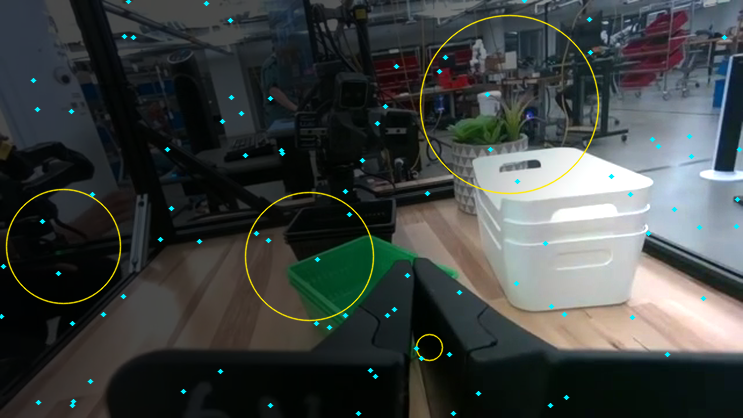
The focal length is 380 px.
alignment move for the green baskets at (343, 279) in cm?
left 5.1 centimeters and down 18.1 centimeters
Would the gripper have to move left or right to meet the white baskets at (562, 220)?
right
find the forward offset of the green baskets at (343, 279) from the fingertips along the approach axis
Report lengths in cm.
approx. 30.0 centimeters
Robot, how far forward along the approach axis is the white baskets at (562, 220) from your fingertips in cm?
approx. 23.2 centimeters
